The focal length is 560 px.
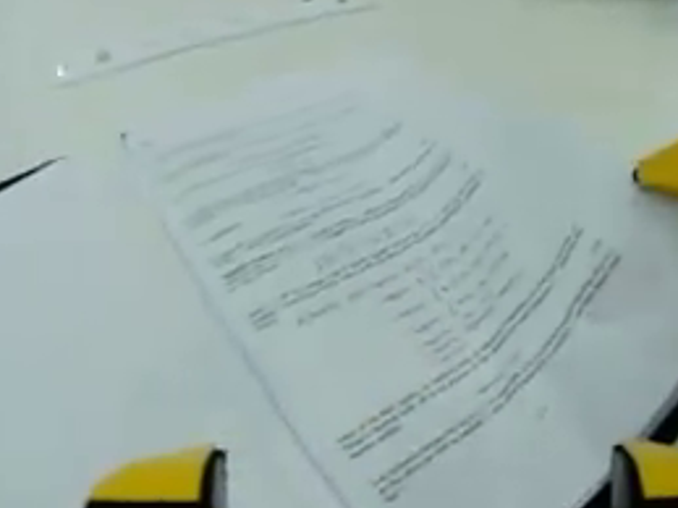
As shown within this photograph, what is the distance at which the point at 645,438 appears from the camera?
18.7cm

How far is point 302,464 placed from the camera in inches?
7.17

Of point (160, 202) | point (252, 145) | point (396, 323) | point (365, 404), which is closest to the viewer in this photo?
point (365, 404)

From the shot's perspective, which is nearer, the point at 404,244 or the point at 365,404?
the point at 365,404

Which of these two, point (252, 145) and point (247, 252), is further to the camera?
point (252, 145)

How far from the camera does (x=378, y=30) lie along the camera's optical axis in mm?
444

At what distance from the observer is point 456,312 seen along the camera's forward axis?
0.742 ft

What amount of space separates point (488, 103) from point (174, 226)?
0.226 metres

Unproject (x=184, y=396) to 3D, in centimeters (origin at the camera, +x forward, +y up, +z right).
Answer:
(20.1, -5.5, -6.0)

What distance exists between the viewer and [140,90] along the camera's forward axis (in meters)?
0.370

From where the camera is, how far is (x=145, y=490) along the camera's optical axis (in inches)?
3.58

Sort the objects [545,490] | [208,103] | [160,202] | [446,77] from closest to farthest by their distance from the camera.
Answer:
[545,490] < [160,202] < [208,103] < [446,77]

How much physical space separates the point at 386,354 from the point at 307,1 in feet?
1.303

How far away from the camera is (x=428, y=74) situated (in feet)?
1.274

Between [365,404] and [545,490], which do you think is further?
[365,404]

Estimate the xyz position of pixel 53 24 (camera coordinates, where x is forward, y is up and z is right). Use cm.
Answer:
(47.0, 21.8, -29.6)

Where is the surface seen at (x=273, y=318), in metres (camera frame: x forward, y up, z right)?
(0.226, -0.026, -0.027)

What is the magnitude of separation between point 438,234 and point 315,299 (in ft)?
0.226

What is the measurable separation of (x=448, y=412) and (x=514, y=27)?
15.68 inches

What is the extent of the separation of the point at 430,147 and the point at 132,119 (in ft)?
0.649

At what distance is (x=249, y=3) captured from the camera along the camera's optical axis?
0.487 meters

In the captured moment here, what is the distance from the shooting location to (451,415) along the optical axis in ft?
0.635

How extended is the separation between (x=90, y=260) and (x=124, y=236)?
0.84 inches
